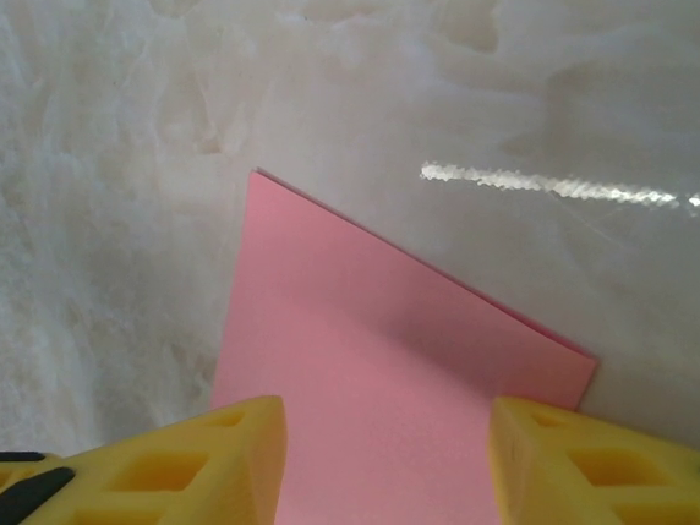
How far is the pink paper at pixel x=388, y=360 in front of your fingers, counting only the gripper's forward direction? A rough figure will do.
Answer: 0.02 meters.
